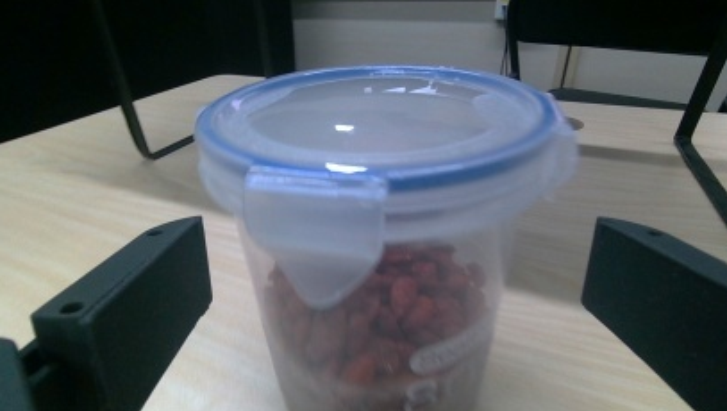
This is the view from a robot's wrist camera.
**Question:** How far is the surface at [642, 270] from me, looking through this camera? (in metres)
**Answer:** 0.078 m.

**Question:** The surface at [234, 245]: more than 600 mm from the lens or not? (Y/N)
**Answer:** N.

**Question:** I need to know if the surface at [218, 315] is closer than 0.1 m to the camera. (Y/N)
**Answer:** N.

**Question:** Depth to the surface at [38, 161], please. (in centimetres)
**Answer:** 45.3 cm.

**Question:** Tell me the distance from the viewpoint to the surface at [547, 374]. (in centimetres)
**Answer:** 19.0 cm.

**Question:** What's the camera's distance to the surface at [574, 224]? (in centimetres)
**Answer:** 30.4 cm.

